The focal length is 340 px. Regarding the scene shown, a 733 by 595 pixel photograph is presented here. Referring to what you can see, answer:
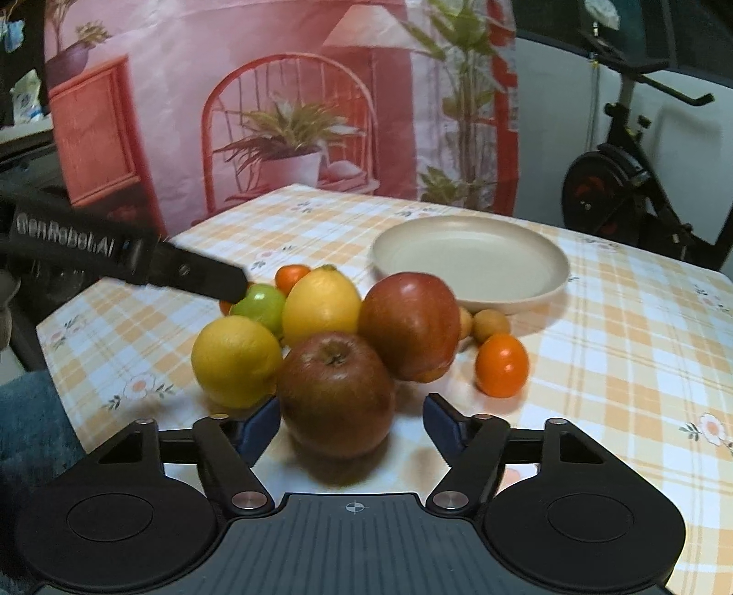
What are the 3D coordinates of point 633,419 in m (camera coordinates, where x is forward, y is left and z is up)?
(0.157, -0.183, -0.065)

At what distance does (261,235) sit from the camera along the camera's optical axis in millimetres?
466

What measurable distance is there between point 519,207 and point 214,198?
1301 millimetres

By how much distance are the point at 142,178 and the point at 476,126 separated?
0.874 metres

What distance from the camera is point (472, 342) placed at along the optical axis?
240 millimetres

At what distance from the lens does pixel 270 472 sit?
6.79 inches

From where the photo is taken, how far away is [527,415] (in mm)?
181

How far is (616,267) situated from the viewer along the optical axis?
1.035ft

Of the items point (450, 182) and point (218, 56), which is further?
point (450, 182)

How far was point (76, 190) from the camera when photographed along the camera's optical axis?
533 millimetres

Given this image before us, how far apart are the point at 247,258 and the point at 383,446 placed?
0.300 meters

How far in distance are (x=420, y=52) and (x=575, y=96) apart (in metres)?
1.002

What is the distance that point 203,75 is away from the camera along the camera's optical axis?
1.748 ft

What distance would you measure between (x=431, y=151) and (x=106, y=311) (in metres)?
0.834

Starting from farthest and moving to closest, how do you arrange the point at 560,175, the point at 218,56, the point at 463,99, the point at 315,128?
the point at 560,175 → the point at 463,99 → the point at 315,128 → the point at 218,56

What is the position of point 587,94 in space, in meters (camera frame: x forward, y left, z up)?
(1.036, -1.106, 1.051)

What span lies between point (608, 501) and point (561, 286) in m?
0.240

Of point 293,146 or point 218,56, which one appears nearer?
point 218,56

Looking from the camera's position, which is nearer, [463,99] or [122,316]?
[122,316]

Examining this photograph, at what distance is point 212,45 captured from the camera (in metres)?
0.501

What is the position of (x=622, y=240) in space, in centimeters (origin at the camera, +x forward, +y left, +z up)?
(95.5, -102.3, 30.1)

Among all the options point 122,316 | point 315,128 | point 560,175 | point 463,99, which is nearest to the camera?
point 122,316

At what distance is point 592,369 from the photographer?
0.656 ft
